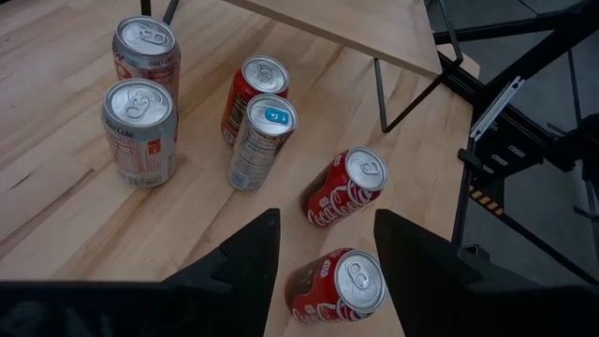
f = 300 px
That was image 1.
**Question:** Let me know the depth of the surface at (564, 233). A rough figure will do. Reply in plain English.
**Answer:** It's about 82 in away.

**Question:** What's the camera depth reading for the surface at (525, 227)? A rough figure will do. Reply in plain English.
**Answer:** The surface at (525, 227) sits about 78 in away.

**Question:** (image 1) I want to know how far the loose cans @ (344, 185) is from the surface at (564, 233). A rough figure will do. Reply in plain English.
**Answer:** 100 in

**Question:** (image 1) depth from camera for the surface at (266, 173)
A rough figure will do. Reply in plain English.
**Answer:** I'd say 14 in.

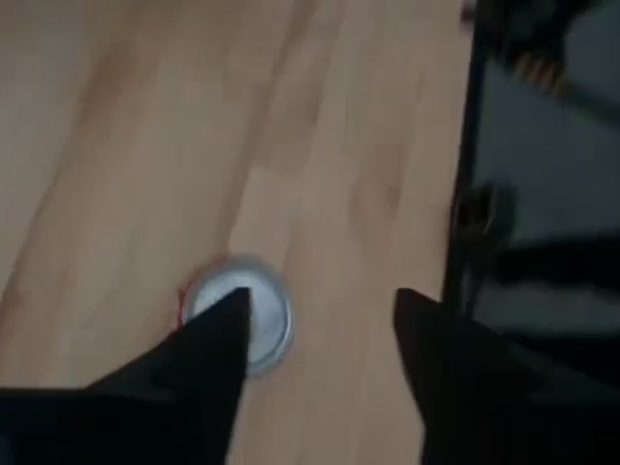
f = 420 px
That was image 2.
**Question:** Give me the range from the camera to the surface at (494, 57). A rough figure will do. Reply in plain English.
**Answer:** Looks like 19 in.

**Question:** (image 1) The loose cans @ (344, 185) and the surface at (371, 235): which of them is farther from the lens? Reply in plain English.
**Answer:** That would be the surface at (371, 235).

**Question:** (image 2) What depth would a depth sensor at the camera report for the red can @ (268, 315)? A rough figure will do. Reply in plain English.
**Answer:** That's 8 in.

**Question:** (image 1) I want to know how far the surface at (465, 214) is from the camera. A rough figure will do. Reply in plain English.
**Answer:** Estimated at 21 in.

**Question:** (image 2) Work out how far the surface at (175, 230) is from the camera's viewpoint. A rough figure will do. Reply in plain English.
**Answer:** That's 13 in.

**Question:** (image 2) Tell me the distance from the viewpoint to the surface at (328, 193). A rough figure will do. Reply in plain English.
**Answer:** Its depth is about 15 in.

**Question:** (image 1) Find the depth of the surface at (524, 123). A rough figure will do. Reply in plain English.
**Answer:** About 28 in from the camera.

